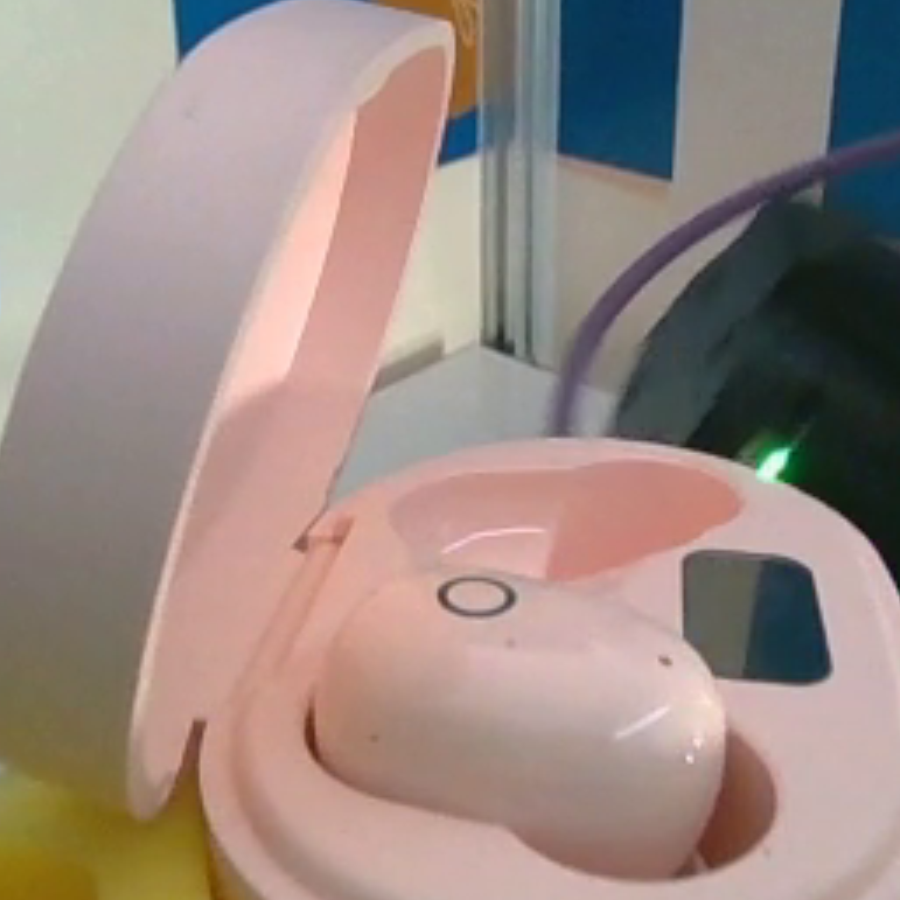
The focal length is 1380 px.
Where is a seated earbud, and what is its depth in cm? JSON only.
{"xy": [541, 712], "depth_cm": 6.6}
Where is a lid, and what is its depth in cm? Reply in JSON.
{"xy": [204, 348], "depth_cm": 6.0}
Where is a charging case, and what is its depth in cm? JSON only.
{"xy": [166, 572], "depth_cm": 6.1}
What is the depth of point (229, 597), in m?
0.08
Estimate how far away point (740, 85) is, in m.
0.88
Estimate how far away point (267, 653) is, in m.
0.08
